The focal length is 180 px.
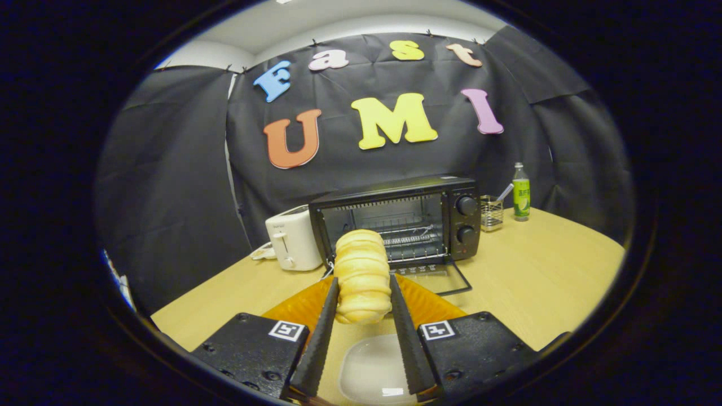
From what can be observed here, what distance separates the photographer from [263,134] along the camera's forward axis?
779mm

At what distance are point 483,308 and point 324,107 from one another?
986 mm

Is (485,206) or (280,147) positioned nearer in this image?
(485,206)

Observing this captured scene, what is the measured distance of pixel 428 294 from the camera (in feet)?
0.35

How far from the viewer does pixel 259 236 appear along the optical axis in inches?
33.55

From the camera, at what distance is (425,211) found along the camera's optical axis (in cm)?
49.1

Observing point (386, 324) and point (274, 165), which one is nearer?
point (386, 324)

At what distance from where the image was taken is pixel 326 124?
746 mm

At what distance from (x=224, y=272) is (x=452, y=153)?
0.96 m

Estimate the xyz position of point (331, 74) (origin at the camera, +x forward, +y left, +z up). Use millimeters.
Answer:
(717, 184, 848)

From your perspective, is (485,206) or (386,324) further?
(485,206)

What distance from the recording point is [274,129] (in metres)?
0.76

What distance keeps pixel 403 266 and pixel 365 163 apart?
529mm

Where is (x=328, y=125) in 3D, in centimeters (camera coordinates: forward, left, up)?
(74.6, 17.0, 44.4)

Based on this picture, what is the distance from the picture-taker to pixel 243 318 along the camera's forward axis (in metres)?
0.06

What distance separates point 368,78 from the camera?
27.90 inches

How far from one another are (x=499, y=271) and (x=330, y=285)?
31.0cm
